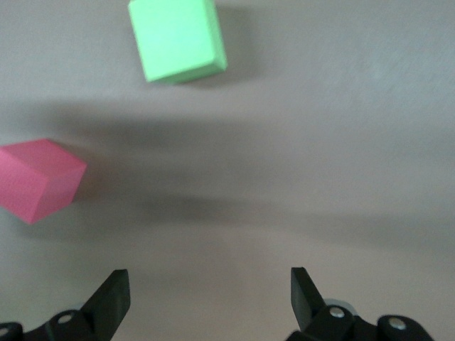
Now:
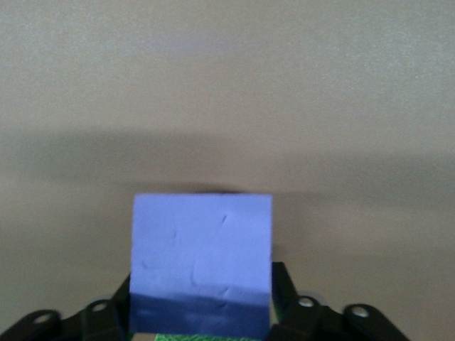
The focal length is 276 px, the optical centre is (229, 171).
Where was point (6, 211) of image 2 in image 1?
[19, 300]
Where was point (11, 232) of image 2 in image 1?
[22, 309]
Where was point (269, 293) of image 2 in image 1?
moved
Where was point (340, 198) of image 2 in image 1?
[168, 303]
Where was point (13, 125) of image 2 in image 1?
[19, 263]
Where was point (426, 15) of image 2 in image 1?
[188, 229]
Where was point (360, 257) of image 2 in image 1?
[184, 331]
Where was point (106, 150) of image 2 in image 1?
[61, 276]
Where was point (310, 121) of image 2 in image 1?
[148, 269]
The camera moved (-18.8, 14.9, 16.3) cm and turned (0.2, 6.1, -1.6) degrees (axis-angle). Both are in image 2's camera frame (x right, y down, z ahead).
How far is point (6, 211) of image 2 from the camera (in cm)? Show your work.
In image 1: (19, 300)
Lens distortion: small
Without the rotation = (19, 300) rotated by (-0.2, -6.1, 1.6) degrees = (-36, 307)
Shift in y = 307 - 211 = 96 px
Pixels from centre = 307 - 171 = 136 px
Depth = (focal length * move down - pixels from centre * move ahead) / shift = (276 * 14.9 - 136 * 16.3) / 96 = (4112.4 - 2216.8) / 96 = 1895.6 / 96 = 19.7 cm
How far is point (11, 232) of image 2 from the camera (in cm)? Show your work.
In image 1: (22, 309)
Lens distortion: small
Without the rotation = (22, 309) rotated by (-0.2, -6.1, 1.6) degrees = (-33, 316)
Shift in y = 316 - 232 = 84 px
Pixels from centre = 316 - 171 = 145 px
Depth = (focal length * move down - pixels from centre * move ahead) / shift = (276 * 14.9 - 145 * 16.3) / 84 = (4112.4 - 2363.5) / 84 = 1748.9 / 84 = 20.8 cm
